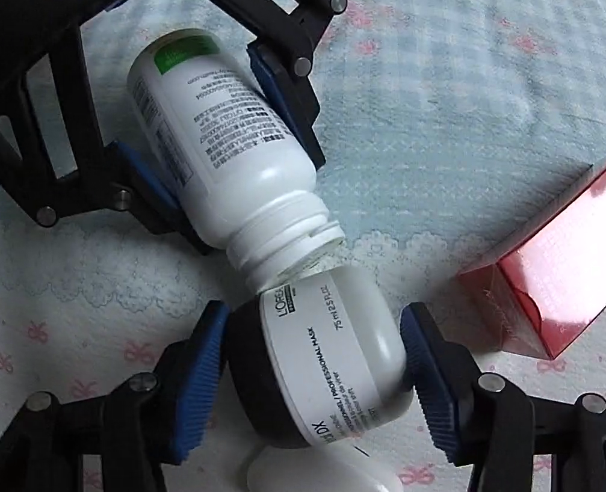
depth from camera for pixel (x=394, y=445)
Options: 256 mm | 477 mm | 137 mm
137 mm
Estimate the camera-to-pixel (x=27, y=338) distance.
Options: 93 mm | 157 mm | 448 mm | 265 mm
157 mm
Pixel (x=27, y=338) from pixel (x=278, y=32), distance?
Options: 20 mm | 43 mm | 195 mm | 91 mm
195 mm
